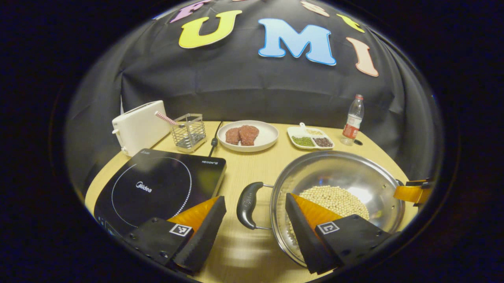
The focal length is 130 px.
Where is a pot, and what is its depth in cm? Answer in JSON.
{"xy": [335, 168], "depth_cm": 22.5}
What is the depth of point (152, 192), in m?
0.157
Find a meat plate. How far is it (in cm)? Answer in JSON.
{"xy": [266, 138], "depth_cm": 43.4}
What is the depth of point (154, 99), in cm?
52.3
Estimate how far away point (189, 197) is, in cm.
16.5
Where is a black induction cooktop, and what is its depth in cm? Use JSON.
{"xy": [165, 181], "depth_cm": 18.6}
